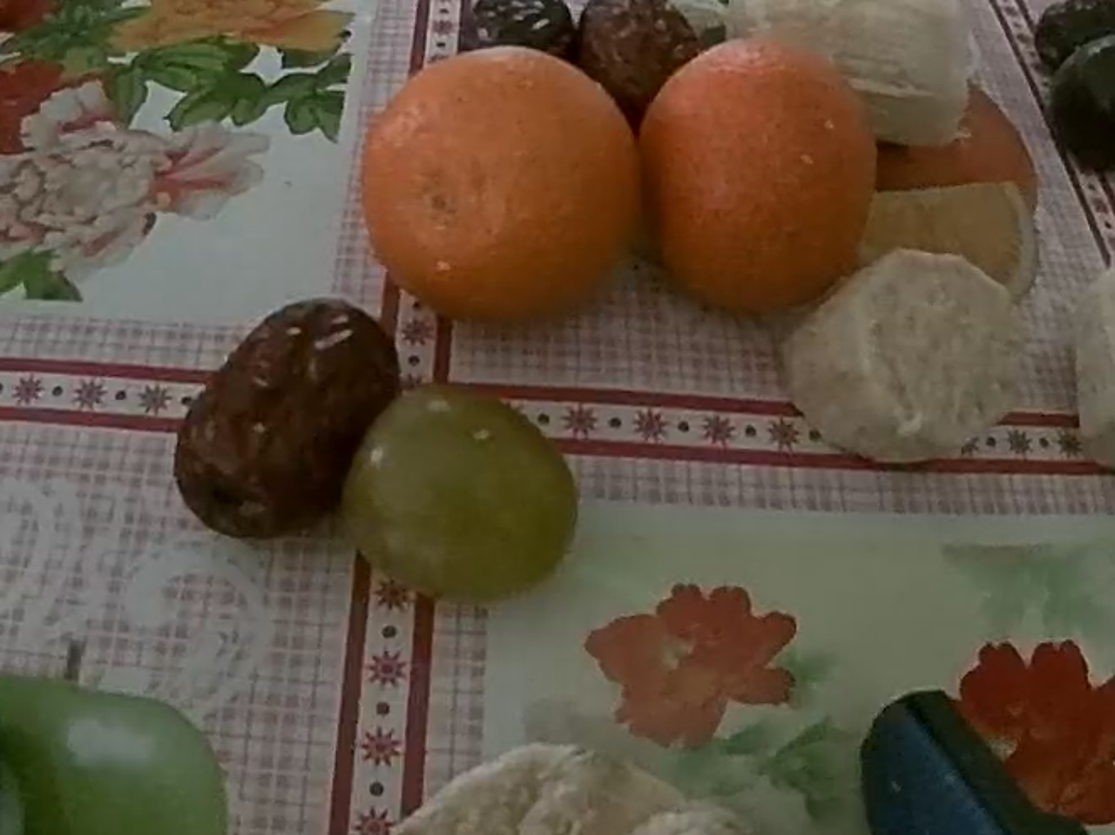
[request] After a horizontal flip of the image, would the green grape-like fruit at (459, 493) sit on the left side of the wrinkled dark red date at (282, 442)?
A. no
B. yes
[reply] B.
[request] Suppose the wrinkled dark red date at (282, 442) was accidentally set down in the green grape-like fruit at (459, 493)'s spot. To return it, should it go right or left in this view?
A. left
B. right
[reply] A.
